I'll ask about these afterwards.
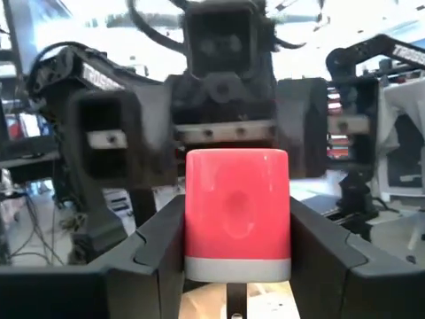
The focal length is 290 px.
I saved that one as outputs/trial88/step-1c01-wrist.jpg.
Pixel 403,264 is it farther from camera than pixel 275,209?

no

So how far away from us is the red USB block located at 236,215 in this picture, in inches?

About 3 inches.

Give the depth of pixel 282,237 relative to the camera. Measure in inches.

Close to 3 inches.

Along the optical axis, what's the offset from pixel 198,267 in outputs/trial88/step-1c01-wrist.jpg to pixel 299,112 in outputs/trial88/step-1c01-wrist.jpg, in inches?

Just about 4 inches.

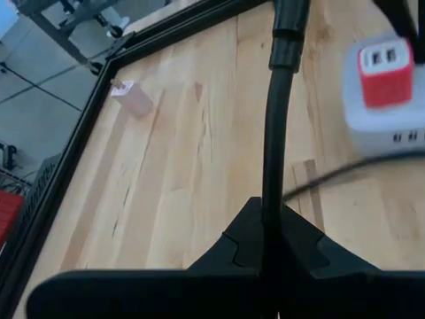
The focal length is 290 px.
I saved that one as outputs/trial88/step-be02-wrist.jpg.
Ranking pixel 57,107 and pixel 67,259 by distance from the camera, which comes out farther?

Probably pixel 57,107.

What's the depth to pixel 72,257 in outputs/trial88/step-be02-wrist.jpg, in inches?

Looks like 14 inches.

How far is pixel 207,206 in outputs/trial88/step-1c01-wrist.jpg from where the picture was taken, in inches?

Estimated at 3 inches.

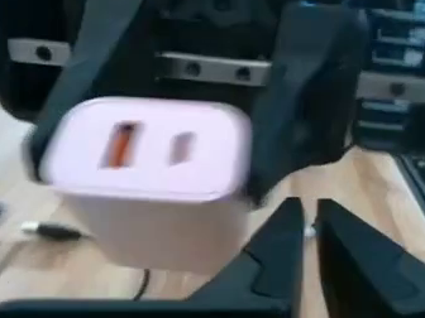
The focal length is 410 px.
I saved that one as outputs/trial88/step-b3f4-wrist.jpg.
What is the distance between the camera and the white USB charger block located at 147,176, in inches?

I'd say 4 inches.

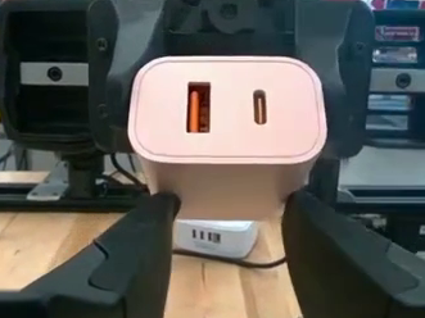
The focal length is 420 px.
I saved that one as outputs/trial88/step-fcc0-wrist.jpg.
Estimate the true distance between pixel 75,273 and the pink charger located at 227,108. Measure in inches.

Somewhere around 2 inches.

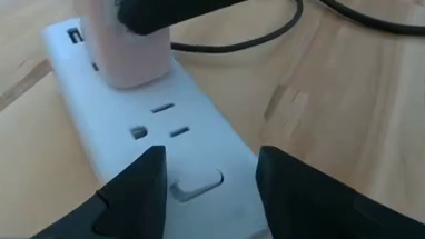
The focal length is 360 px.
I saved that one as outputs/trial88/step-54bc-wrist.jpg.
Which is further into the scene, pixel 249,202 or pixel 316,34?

Pixel 316,34 is more distant.

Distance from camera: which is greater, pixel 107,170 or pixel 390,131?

Pixel 390,131 is further.

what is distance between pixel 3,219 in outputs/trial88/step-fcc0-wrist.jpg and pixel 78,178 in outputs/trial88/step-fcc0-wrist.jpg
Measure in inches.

They're about 5 inches apart.

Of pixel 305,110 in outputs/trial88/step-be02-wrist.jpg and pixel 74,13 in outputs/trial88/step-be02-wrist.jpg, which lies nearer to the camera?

It's pixel 305,110 in outputs/trial88/step-be02-wrist.jpg.

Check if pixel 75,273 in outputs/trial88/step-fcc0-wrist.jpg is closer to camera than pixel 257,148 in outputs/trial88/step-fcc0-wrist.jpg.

yes

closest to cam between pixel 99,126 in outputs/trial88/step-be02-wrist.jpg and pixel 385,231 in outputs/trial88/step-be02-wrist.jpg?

Pixel 385,231 in outputs/trial88/step-be02-wrist.jpg is closest.

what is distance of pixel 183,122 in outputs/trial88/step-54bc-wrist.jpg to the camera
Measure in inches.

Close to 5 inches.

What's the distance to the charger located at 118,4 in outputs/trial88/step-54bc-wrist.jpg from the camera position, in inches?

The camera is 4 inches from the charger located at 118,4 in outputs/trial88/step-54bc-wrist.jpg.

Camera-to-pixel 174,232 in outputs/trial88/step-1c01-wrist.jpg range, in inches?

3 inches or so.

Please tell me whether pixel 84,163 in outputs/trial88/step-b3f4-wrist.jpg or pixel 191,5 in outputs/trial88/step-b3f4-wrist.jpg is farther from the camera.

The more distant is pixel 191,5 in outputs/trial88/step-b3f4-wrist.jpg.

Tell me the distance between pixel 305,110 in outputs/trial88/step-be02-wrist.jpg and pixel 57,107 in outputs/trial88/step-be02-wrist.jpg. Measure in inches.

Somewhere around 108 inches.

